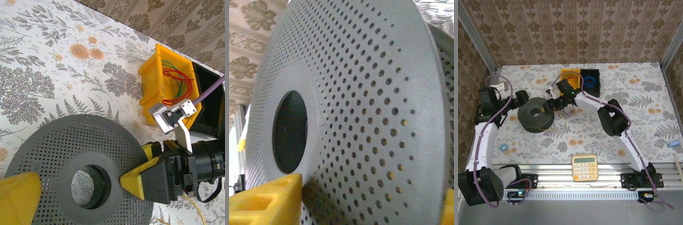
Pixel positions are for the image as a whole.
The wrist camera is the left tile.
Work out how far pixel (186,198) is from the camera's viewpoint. 380 millimetres.
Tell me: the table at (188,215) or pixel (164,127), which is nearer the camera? Pixel (164,127).
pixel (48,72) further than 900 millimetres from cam No.
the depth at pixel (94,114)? 359 millimetres.
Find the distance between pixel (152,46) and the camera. 543 millimetres.
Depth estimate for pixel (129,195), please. 255 millimetres.
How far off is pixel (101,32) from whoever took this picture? 459 millimetres.
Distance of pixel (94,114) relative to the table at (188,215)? 286 millimetres.
